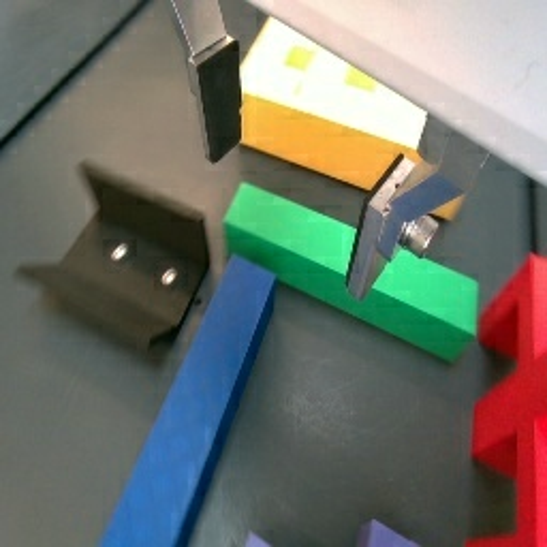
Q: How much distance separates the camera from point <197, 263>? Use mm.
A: The estimated depth of point <197, 263> from the camera is 292 mm.
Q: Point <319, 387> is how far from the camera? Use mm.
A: The distance between the lens and point <319, 387> is 253 mm.
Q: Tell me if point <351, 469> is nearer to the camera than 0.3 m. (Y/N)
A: Y
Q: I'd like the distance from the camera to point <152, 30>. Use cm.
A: From where the picture was taken, point <152, 30> is about 46.5 cm away.
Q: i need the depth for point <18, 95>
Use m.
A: Point <18, 95> has a depth from the camera of 0.371 m.
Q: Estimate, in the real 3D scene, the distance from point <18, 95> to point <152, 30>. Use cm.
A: From point <18, 95> to point <152, 30> it is 18.5 cm.
